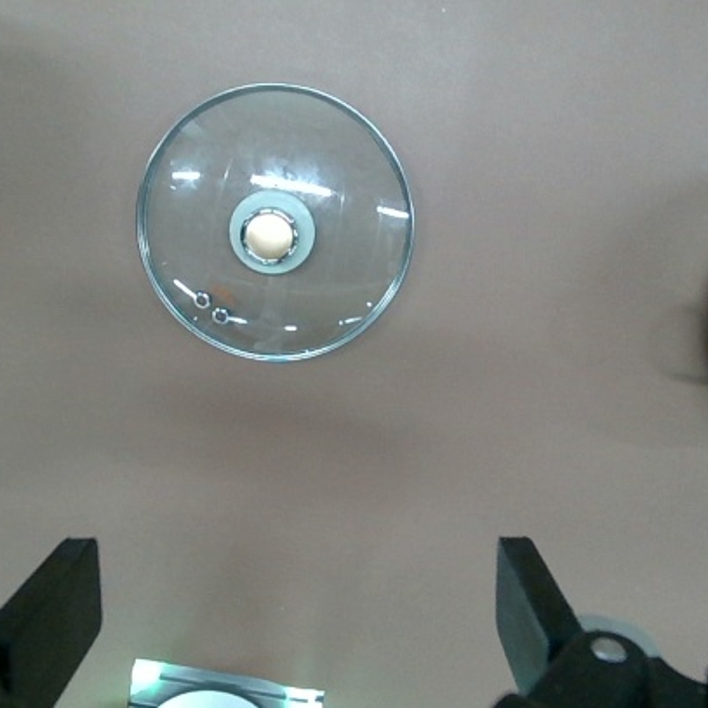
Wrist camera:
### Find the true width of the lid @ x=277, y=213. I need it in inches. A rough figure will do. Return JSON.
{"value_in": 9}

